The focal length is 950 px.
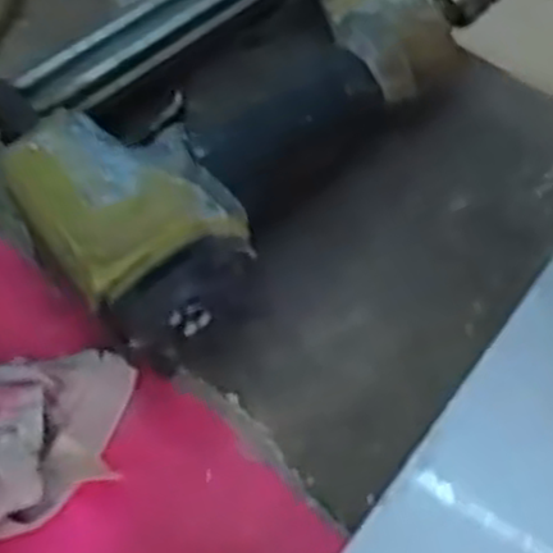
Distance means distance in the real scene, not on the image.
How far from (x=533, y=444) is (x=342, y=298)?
0.099m

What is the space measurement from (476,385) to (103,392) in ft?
0.483

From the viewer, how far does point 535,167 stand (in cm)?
41.7

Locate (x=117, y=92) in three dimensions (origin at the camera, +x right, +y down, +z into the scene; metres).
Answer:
(-0.071, -0.083, 0.431)

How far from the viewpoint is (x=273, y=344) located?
39.7 centimetres

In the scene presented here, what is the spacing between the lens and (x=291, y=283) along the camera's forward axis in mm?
401

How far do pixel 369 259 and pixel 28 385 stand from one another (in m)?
0.145

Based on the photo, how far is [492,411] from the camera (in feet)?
1.179

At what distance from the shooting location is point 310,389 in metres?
0.391

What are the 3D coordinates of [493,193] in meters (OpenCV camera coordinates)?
(0.096, -0.036, 0.413)

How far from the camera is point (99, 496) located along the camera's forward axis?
378mm

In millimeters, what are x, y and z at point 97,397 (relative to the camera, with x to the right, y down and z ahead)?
(-70, 47, 390)

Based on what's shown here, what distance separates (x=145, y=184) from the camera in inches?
14.19

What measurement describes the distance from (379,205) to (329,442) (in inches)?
4.03

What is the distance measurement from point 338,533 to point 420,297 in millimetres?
100

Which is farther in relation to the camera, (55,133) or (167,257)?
(55,133)

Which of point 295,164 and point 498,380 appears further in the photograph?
point 295,164

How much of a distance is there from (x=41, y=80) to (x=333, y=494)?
222 millimetres

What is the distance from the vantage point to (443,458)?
0.356 meters

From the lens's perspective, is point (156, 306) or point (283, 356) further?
point (283, 356)

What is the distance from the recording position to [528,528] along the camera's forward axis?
0.343 meters
